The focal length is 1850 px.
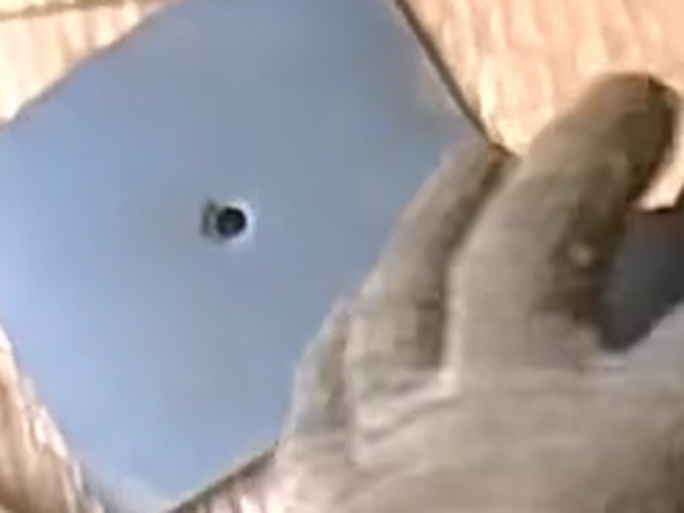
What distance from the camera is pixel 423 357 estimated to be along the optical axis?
1.122ft

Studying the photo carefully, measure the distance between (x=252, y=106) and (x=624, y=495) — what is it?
0.220m

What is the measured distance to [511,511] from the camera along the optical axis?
29.9cm

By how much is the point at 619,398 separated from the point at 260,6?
0.214 m

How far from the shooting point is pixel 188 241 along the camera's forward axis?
1.595 feet

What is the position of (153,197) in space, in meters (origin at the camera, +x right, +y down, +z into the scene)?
(-0.050, -0.016, 0.491)

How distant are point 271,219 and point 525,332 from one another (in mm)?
163

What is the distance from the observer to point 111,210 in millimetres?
493

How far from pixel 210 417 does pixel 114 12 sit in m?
0.113

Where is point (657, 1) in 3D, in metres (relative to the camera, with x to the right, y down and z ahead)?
(0.081, -0.066, 0.486)

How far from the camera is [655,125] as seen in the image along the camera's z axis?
0.364m

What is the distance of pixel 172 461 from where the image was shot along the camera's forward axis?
482 millimetres

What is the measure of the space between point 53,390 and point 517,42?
0.153 m

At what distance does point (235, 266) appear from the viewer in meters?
0.483

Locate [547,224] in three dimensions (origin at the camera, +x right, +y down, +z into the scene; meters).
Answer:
(0.037, -0.006, 0.339)

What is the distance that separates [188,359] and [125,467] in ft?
0.109

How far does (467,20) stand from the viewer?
0.491m

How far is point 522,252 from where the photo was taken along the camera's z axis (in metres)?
0.338
